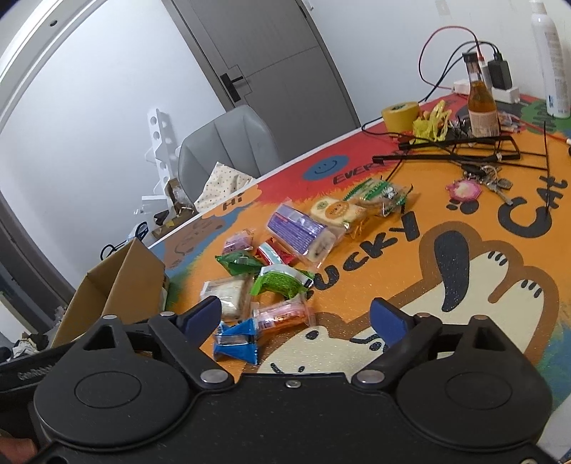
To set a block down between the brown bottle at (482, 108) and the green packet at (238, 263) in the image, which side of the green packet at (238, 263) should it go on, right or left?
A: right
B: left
A

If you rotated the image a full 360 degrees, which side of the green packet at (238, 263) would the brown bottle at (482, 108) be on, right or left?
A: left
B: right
B

